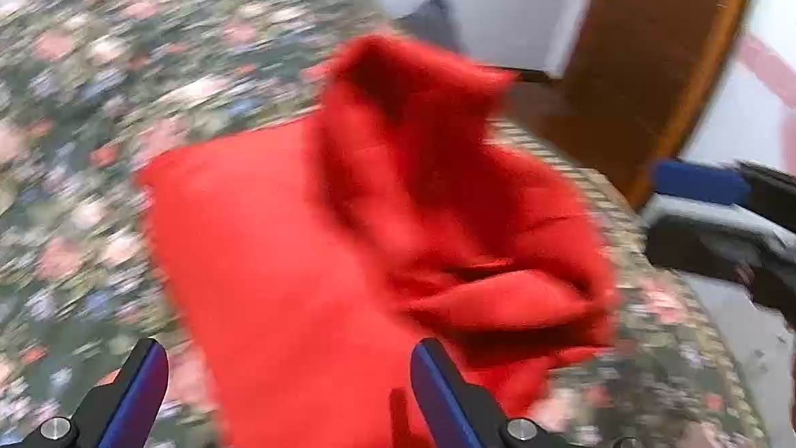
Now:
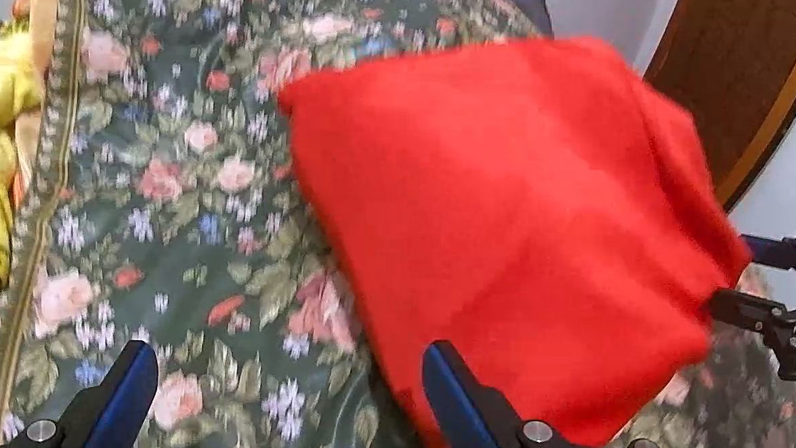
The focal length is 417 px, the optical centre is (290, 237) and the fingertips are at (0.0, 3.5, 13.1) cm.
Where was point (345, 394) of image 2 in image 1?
out of view
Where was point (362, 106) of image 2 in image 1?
[196, 188]
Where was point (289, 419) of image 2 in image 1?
out of view
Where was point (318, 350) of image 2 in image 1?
[188, 413]
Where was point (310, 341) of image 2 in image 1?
[182, 405]
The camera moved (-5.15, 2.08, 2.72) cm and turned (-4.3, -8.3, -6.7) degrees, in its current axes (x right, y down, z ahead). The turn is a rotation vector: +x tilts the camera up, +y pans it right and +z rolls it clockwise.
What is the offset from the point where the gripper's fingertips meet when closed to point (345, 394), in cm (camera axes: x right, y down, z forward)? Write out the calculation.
In image 1: out of view, so can't triangulate
Depth by eye ≈ 18.4 cm
Right of the camera ≈ 2.6 cm
Down from the camera ≈ 7.4 cm
From the fingertips = (right, down, depth) - fingertips = (2.6, 7.4, 18.4) - (0.0, 3.5, 13.1) = (2.6, 3.9, 5.3) cm
Would closing now pinch that exact spot? no
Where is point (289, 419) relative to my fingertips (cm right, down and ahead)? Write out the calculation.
In image 1: out of view, so can't triangulate
Depth by eye ≈ 18.4 cm
Right of the camera ≈ 0.0 cm
Down from the camera ≈ 8.7 cm
From the fingertips = (right, down, depth) - fingertips = (0.0, 8.7, 18.4) - (0.0, 3.5, 13.1) = (0.0, 5.2, 5.3) cm
Would closing now pinch that exact spot? no
